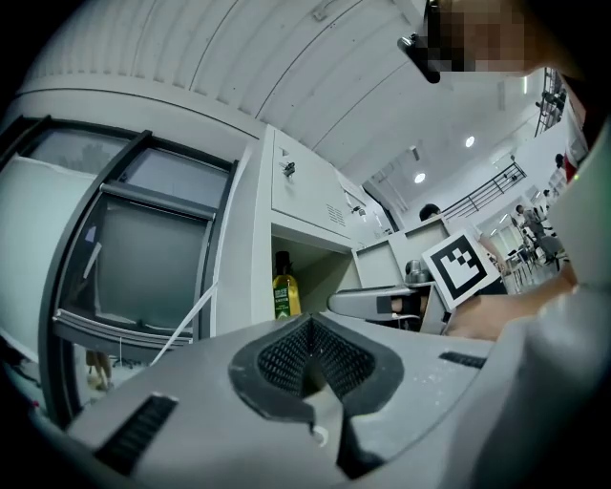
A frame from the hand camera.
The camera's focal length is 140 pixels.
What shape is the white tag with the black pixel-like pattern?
The patterned tag is square.

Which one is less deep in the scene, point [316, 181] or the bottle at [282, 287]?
bottle at [282, 287]

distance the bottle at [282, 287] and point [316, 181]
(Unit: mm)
338

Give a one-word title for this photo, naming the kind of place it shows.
Indoors

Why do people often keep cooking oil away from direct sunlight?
To stop it going rancid

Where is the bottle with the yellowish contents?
In the open cabinet compartment

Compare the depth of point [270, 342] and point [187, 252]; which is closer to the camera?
point [270, 342]

